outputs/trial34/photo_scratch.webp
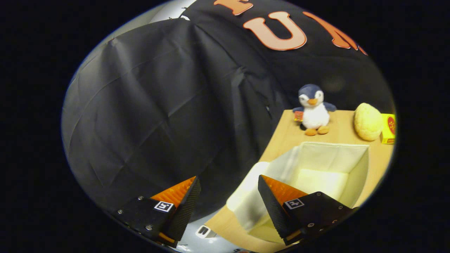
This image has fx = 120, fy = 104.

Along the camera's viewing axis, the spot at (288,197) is 0.08m out.
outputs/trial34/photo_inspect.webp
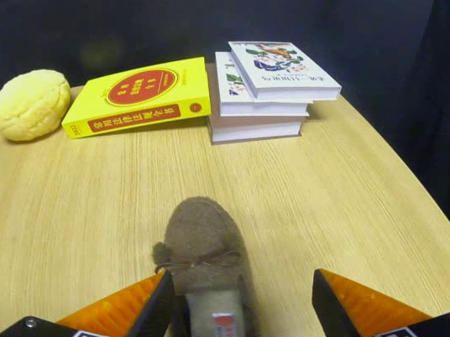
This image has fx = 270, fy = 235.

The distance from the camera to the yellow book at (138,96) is 0.44m.
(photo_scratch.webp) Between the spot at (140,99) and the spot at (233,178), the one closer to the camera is the spot at (140,99).
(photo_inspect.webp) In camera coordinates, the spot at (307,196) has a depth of 0.36m.
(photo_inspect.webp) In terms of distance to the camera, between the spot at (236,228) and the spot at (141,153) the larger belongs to the spot at (141,153).
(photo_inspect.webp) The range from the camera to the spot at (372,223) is 0.31m.
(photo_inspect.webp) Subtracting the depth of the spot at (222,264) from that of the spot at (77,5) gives 0.27m.
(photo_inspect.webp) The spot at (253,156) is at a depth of 0.43m.
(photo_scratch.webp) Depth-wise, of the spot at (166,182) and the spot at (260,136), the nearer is the spot at (166,182).
